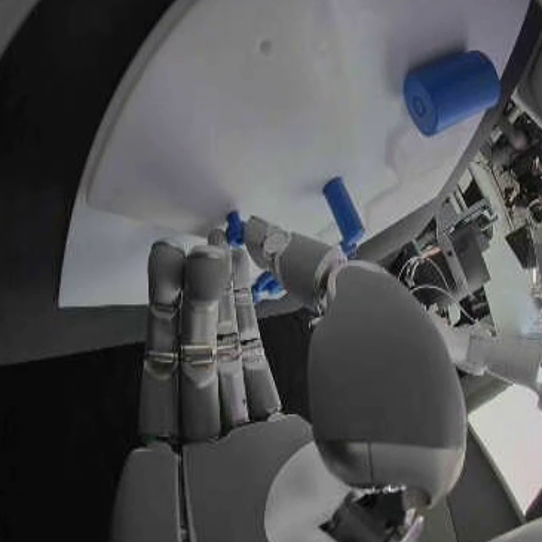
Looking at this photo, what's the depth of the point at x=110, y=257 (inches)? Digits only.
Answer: 4.3
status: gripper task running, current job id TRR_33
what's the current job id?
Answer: the current job id is TRR_33.
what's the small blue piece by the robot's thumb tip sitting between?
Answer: the thumb and a fingertip
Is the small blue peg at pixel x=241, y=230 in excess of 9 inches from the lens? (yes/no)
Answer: no
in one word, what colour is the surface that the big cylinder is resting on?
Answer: white
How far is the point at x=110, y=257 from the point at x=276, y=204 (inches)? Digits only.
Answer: 4.6
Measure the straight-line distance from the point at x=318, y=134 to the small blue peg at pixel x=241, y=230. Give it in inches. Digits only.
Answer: 2.4
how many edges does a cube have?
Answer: twelve edges
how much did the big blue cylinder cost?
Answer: i can't tell its price from a photo.
